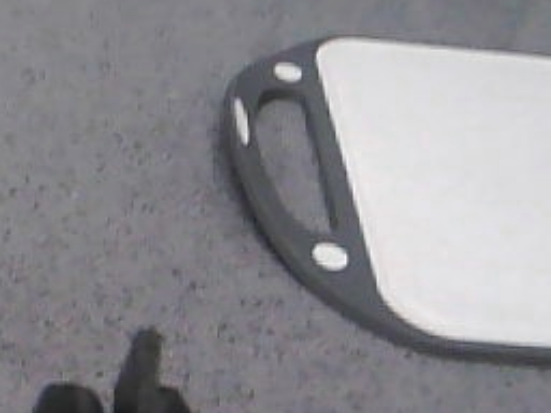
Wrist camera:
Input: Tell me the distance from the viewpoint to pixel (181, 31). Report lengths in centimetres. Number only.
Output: 59.8
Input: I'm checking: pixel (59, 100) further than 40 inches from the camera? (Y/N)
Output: N.
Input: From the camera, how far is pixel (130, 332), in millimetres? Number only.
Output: 410
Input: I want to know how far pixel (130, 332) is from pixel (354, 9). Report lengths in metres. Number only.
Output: 0.318
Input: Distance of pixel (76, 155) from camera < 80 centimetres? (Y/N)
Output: Y.
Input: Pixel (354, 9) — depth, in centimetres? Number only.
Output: 65.8
